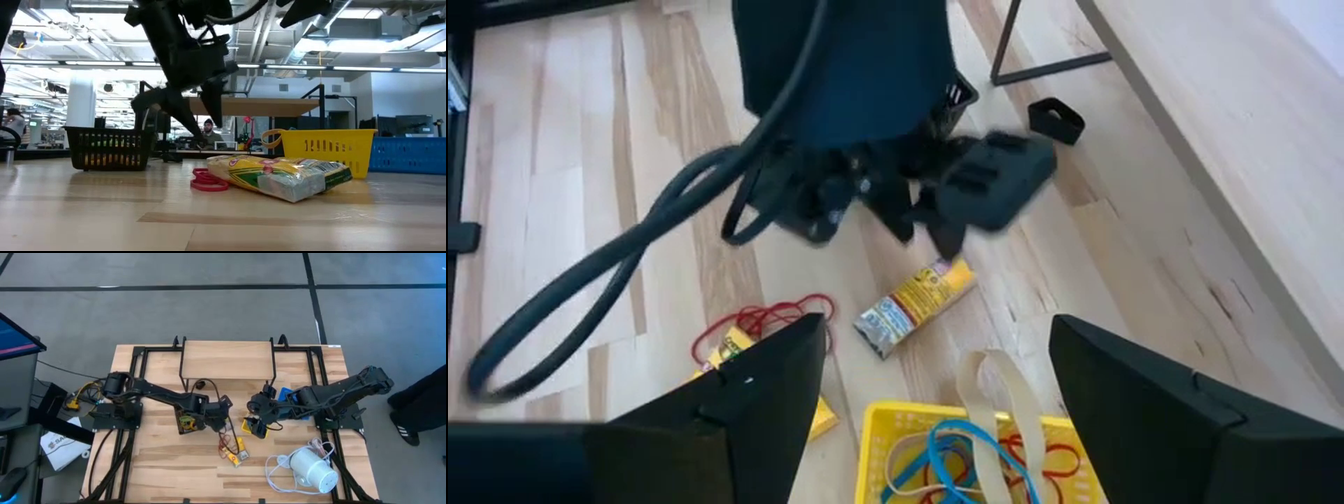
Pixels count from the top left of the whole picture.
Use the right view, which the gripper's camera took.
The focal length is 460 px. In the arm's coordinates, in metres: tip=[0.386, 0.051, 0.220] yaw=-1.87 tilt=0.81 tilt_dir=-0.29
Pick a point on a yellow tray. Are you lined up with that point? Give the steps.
Yellow tray: pixel (1008, 428)
Spot straight below the gripper: (915, 415)
Offset right in the image ≈ 0.057 m
Offset up in the image ≈ -0.005 m
Image right, in the arm's axes = (cos(yaw), sin(yaw)) = (cos(-1.87), sin(-1.87)) = (-0.295, -0.956)
Image up, in the arm's axes = (-sin(yaw), cos(yaw)) = (0.956, -0.295)
Move = offset right * image right + offset up * image up = 0.057 * (-0.295, -0.956) + (-0.005) * (0.956, -0.295) = (-0.022, -0.053) m
Target = tip + move = (0.386, 0.051) + (-0.022, -0.053) = (0.364, -0.002) m
Distance to move = sqrt((-0.022)^2 + (-0.053)^2) = 0.057 m
Lined up (within 0.02 m)? 0.057 >= 0.02, so no
